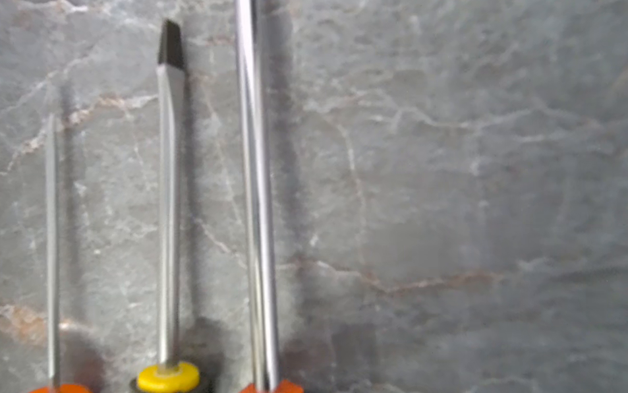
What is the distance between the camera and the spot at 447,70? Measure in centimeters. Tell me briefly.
That's 8.7 centimetres.
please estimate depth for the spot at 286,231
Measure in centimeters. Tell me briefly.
It's about 9.7 centimetres away.
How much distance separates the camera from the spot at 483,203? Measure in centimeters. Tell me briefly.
Around 8.6 centimetres.
